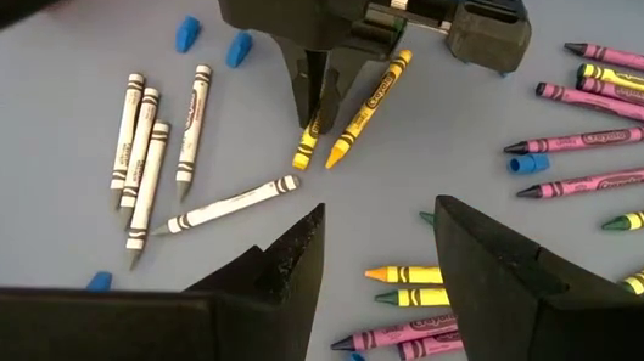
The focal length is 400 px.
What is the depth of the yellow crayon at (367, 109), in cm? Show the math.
Actual span ≈ 9.2 cm
Edge pixels: (327, 168), (408, 50)
Span in pixels = √((408 − 327)² + (168 − 50)²) = 143 px
Distance from the camera = focal length × actual span / span in pixels = 400 × 9.2 / 143 = 25.7 cm
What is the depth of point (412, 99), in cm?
25.0
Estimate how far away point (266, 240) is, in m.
0.229
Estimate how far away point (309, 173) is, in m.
0.239
